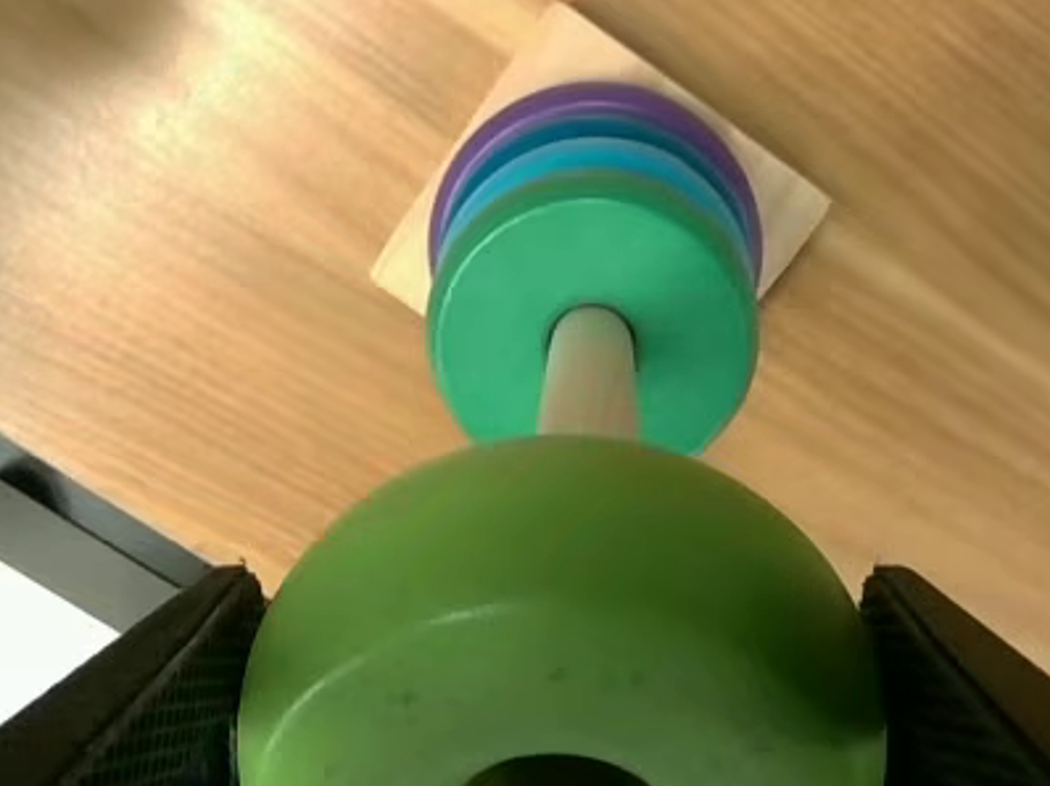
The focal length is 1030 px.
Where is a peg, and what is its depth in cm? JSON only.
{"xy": [589, 373], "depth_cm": 16.2}
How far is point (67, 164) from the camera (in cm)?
27.4
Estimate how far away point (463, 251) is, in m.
0.191
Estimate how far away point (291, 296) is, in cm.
28.1
